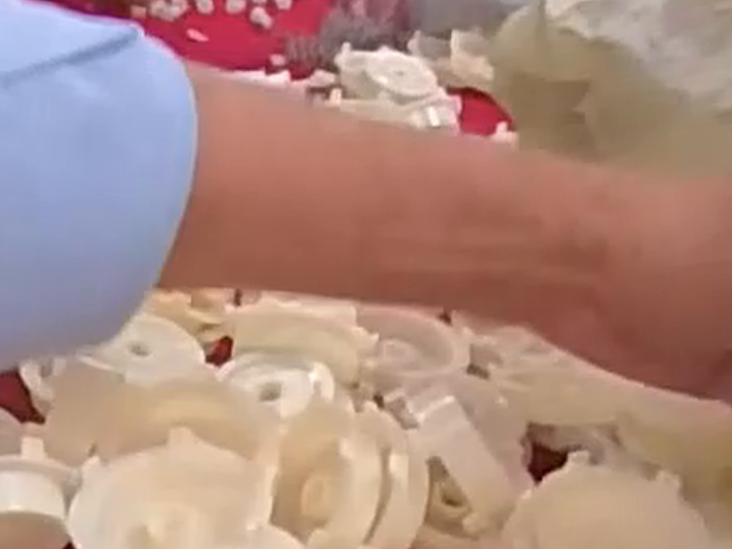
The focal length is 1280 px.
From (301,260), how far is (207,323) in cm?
13.3

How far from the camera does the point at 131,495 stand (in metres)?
0.387

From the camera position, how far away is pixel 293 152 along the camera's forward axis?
37.5 cm

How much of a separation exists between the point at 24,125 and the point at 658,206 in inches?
7.21

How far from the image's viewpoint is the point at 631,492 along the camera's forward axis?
0.421 m

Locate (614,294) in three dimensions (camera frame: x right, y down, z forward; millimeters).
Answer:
(73, 6, 387)

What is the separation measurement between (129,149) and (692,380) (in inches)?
7.70

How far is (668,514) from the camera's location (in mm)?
418

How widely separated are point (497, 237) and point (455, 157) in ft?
0.089

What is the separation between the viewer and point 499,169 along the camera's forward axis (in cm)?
38.7

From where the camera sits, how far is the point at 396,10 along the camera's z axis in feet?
3.184

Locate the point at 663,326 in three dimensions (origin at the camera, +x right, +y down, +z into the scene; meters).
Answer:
(0.087, 0.015, 0.385)

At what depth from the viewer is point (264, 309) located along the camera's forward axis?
19.27 inches

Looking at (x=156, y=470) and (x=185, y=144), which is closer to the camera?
(x=185, y=144)

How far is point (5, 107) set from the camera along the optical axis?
1.067 ft

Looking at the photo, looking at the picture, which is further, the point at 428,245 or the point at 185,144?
the point at 428,245

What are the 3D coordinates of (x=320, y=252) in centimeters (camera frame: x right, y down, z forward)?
(-1.4, -0.7, 38.7)

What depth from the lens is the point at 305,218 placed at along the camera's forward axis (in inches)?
15.02

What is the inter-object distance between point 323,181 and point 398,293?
0.149 ft

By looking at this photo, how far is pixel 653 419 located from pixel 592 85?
0.167m
